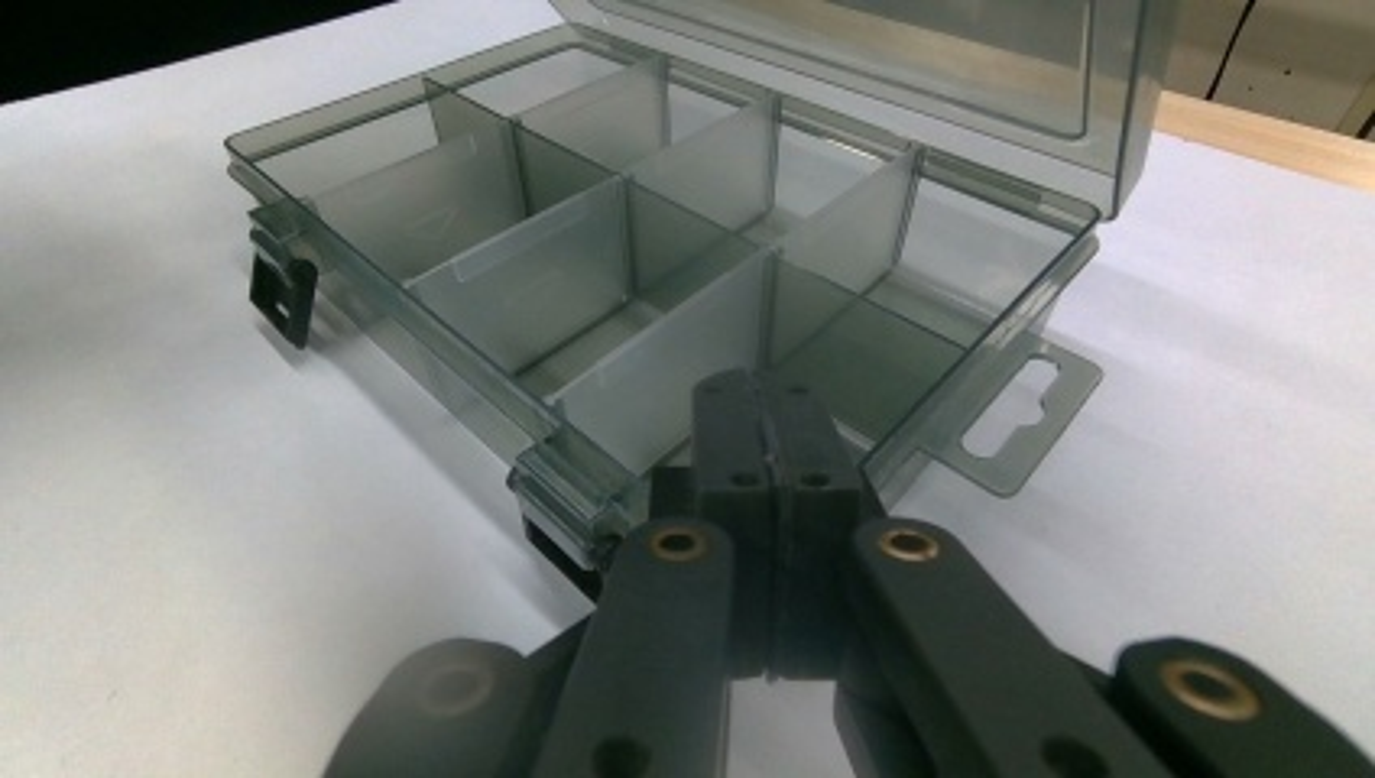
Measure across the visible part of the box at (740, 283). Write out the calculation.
Physical span ≈ 20.5 cm
Endpoints: (254, 283), (1065, 283)
Apparent span = 1065 − 254 = 811 px
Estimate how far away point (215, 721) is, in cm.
12.5
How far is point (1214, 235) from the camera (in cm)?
22.5
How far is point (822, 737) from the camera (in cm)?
12.2
